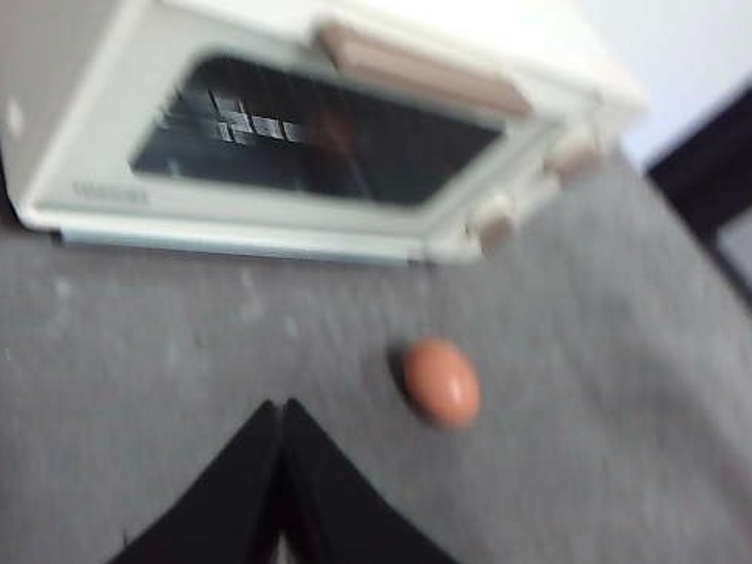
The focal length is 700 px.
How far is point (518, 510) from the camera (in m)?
0.468
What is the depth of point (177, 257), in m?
0.440
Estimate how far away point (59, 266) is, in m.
0.387
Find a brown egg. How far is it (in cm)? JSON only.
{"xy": [442, 379], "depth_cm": 46.3}
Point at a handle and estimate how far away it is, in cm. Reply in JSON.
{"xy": [358, 55], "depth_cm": 29.6}
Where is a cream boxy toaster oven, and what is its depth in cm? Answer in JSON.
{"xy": [282, 66], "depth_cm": 32.2}
